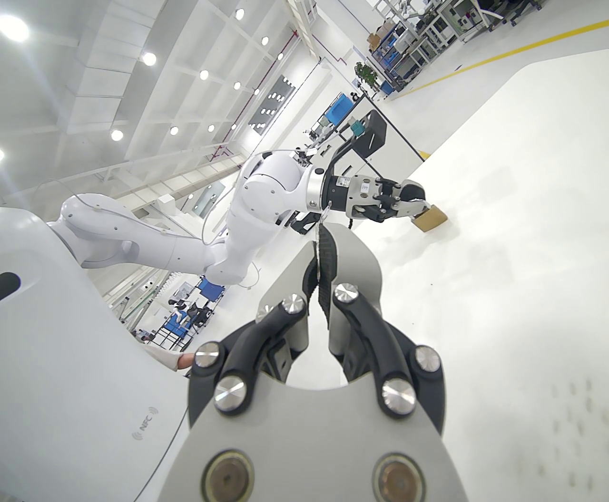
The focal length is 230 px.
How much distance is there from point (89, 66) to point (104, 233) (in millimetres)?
3462

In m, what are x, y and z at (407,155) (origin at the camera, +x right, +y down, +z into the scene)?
(0.926, -0.760, 2.032)

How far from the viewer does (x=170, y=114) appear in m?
3.969

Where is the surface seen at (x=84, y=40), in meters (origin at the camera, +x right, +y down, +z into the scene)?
(-2.370, -2.127, 2.070)

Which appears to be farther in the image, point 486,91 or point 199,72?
point 199,72

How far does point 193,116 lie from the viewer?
4.541 meters

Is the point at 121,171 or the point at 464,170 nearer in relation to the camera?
the point at 464,170

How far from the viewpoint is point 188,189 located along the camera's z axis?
521.1 cm

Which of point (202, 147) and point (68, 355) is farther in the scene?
point (202, 147)

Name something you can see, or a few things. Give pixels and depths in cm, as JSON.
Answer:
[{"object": "silver shackle", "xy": [428, 205], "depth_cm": 34.5}]

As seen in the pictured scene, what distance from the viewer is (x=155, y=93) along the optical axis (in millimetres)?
3413

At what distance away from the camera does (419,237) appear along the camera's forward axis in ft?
1.249

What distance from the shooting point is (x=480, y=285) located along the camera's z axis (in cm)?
23.7

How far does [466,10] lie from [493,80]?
2510 mm

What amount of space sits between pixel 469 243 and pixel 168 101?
4.917m

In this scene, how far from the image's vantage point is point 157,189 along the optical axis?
473.8 centimetres

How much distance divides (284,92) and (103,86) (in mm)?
4007

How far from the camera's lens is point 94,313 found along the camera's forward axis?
0.957ft
